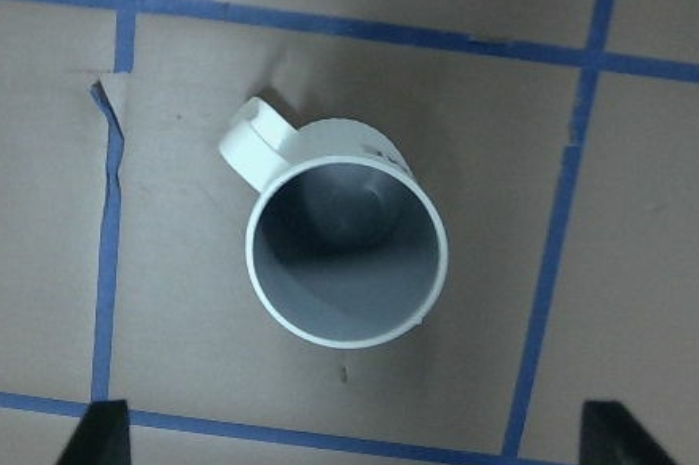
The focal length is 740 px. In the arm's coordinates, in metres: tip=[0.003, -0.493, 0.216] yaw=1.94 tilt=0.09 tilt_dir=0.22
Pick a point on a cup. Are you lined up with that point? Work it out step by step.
Cup: at (346, 238)
Going straight down, the gripper lands at: (324, 172)
Offset right in the image ≈ 0.012 m
Offset up in the image ≈ -0.037 m
Image right, in the arm's axes = (cos(yaw), sin(yaw)) = (cos(1.94), sin(1.94)) = (-0.361, 0.933)
Image up, in the arm's axes = (-sin(yaw), cos(yaw)) = (-0.933, -0.361)
Move = offset right × image right + offset up × image up = 0.012 × (-0.361, 0.933) + (-0.037) × (-0.933, -0.361) = (0.030, 0.025) m
New position = tip + move = (0.003, -0.493) + (0.030, 0.025) = (0.033, -0.468) m
Length of the move = √(0.030² + 0.025²) = 0.039 m
Lined up (within 0.02 m)? 0.039 ≥ 0.02, so no
